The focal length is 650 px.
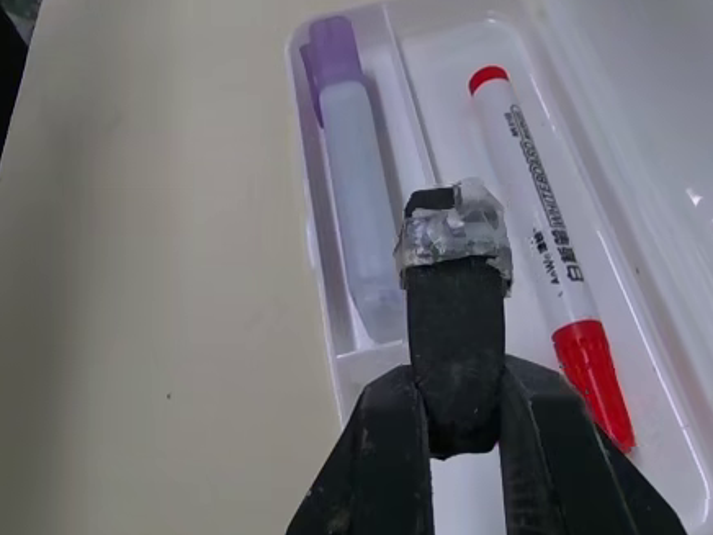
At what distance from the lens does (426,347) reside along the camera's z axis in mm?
92

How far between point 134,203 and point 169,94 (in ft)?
0.191

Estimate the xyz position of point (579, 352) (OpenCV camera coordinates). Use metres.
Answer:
(0.057, 0.022, 0.159)

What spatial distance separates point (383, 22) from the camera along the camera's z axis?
10.31 inches

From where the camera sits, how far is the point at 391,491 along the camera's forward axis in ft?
0.221

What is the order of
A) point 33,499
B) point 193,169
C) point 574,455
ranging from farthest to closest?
point 193,169
point 33,499
point 574,455

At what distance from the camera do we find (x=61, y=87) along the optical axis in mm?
297

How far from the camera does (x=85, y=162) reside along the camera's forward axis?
0.265 m

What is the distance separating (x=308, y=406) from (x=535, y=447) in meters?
0.120

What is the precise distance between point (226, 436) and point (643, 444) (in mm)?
113

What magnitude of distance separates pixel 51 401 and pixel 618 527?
0.623 feet

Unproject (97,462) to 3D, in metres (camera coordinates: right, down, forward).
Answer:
(-0.076, 0.058, 0.189)

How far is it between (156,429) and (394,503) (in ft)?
0.465

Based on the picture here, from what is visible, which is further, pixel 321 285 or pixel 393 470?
pixel 321 285

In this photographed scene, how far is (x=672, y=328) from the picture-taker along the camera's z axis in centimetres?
16.2

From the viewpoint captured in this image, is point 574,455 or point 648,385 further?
point 648,385

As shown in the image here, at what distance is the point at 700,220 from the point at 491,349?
0.100 metres

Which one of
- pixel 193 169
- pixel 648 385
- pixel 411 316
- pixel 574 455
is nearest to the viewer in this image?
pixel 574 455

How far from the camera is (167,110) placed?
0.890ft

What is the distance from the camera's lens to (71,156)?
0.269 meters

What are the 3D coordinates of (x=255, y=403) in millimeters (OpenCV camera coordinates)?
(-29, 40, 188)

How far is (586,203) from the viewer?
7.60 inches

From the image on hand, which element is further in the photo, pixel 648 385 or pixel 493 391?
pixel 648 385
